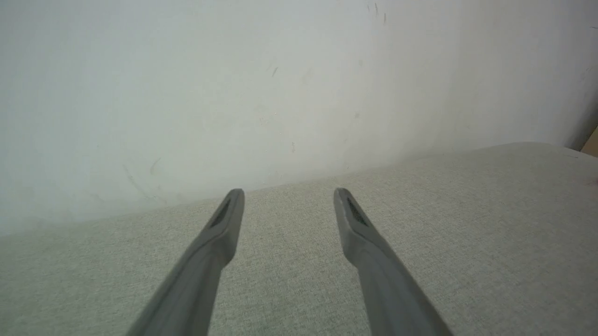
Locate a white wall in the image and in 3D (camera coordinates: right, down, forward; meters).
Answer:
[233,93], at (-0.093, -0.101, 0.335)

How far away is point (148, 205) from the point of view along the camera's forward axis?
377 millimetres

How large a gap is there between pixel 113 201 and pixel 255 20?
0.349 meters

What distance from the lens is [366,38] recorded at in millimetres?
359

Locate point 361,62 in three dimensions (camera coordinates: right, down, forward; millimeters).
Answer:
(107, -165, 377)

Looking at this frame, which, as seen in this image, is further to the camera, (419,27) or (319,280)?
(419,27)

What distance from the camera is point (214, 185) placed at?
15.68 inches

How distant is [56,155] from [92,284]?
23.4 centimetres

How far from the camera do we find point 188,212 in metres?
0.260

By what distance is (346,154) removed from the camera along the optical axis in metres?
0.461

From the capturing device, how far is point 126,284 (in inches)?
6.81

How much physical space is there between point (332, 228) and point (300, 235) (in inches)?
1.23

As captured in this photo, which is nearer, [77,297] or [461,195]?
[77,297]

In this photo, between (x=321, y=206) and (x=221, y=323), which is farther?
(x=321, y=206)

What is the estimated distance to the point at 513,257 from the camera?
17.0cm

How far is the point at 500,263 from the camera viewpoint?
167 millimetres

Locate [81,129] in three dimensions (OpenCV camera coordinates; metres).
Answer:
(-0.287, -0.043, 0.295)

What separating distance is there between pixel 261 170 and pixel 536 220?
360 mm
